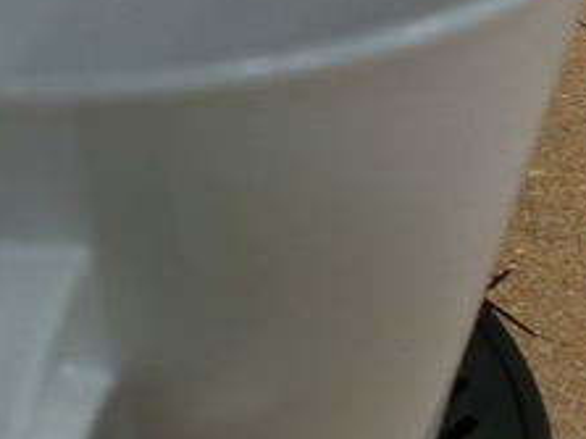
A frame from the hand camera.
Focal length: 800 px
the camera and point (553, 306) less than 9 cm apart?
a: No
b: Yes
a
I need to know which is nearer the camera, point (553, 408) or point (553, 214).
a: point (553, 214)
b: point (553, 408)
b
How much distance separates the camera from point (555, 306)?
a: 21.2 cm
b: 31.8 cm
a
Which of point (545, 266) or point (500, 329) is the shorter distance from the camera?
a: point (500, 329)
b: point (545, 266)
a
How far off is point (479, 398) from whoever took this picture?
a: 4.8 cm
b: 8.6 cm
c: 15.4 cm
c
How far does point (553, 408) sit from point (500, 329)?
a: 1.7 cm
b: 3.5 cm
b
Next, the distance between point (545, 266) and point (479, 398).
a: 7.9 cm
b: 14.5 cm
c: 26.5 cm
a
